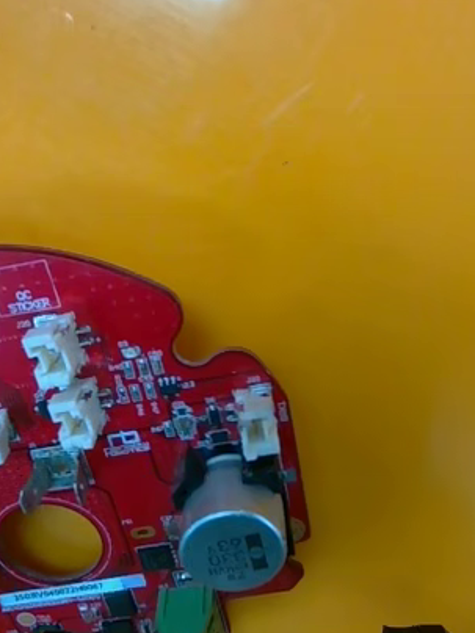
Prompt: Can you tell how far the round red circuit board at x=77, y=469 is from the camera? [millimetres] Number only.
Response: 101

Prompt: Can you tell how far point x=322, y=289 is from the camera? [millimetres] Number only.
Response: 103

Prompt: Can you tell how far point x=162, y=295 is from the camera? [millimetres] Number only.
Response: 91

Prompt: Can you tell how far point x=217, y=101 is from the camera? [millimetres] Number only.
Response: 97

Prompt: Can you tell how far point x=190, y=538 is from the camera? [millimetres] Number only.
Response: 89

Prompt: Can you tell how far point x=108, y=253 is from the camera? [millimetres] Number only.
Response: 102

